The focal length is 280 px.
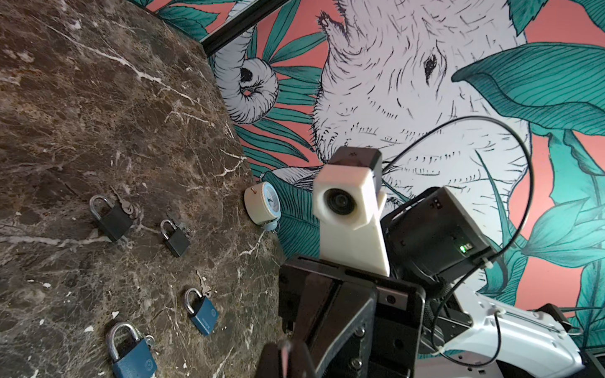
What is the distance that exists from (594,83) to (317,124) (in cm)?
55.6

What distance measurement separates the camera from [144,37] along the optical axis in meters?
0.502

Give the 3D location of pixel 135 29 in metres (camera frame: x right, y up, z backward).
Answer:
(-0.298, 0.265, -0.485)

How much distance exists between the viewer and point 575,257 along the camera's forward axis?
64.8 centimetres

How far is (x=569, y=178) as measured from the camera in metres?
0.629

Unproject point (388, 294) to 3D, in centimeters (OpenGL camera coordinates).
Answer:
(5.7, -6.6, -19.3)

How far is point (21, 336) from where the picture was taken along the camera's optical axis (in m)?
0.207

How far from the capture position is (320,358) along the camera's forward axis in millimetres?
145

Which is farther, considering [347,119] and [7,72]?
[347,119]

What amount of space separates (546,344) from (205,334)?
0.413m

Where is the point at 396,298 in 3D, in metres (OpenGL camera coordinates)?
(0.062, -0.069, -0.191)

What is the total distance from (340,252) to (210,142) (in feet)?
1.496

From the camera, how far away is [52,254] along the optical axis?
24.6 cm

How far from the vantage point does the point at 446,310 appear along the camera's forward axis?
297 millimetres

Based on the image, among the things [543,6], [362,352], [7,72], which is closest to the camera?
[362,352]

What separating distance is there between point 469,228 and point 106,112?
0.434 meters

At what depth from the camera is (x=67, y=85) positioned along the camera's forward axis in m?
0.323

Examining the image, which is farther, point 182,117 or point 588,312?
point 588,312

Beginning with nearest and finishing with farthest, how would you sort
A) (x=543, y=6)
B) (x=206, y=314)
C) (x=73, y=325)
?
(x=73, y=325), (x=206, y=314), (x=543, y=6)

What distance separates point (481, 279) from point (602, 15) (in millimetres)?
540

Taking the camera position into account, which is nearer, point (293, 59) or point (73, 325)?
point (73, 325)

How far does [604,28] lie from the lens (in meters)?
0.587

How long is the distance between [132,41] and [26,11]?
0.169 m
